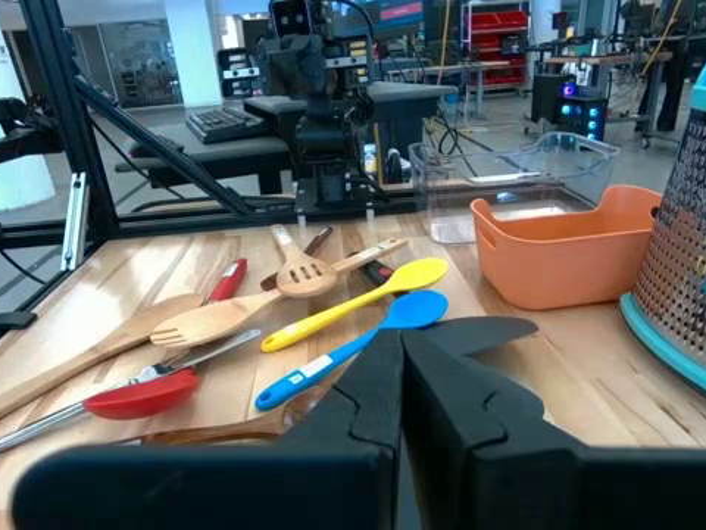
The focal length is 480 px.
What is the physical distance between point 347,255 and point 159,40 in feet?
17.598

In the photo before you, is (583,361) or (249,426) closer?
(249,426)

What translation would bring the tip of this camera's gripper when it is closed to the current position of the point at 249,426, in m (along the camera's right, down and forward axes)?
(-0.084, 0.095, 0.228)

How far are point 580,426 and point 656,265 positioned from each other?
158mm

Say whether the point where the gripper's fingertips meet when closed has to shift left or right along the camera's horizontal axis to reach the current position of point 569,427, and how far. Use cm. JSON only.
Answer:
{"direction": "right", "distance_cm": 13.9}

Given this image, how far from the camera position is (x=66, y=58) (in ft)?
2.115

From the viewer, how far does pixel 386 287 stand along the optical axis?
0.474 metres

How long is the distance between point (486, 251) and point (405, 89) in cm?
79.8

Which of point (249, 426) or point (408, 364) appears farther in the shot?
point (249, 426)

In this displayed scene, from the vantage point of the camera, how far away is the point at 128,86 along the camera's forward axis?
5068mm

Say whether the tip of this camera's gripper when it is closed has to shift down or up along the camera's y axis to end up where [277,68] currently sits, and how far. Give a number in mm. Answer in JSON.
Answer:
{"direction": "up", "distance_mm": 227}

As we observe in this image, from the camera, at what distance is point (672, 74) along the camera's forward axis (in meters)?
4.377

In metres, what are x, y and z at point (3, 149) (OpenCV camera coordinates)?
(-0.591, -0.195, 0.806)

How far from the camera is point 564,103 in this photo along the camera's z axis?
4748 mm

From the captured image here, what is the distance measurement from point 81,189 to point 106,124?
120 mm

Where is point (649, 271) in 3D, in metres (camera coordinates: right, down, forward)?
(0.250, 0.006, 0.400)

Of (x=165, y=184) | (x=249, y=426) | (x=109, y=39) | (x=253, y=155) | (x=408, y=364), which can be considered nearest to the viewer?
(x=408, y=364)

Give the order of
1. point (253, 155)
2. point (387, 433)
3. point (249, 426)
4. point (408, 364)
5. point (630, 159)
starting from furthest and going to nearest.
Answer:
point (630, 159) → point (253, 155) → point (249, 426) → point (408, 364) → point (387, 433)

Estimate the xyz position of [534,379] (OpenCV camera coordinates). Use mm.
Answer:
(144, 90, 376)

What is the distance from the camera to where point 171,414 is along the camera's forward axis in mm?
365

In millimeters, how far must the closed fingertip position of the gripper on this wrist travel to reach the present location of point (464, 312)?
380

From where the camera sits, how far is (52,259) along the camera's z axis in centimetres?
72.9

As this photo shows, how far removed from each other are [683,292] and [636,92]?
5551 millimetres

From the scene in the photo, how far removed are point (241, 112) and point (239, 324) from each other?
3.284 ft

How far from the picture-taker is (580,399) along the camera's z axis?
350mm

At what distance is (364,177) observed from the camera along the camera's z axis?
757 millimetres
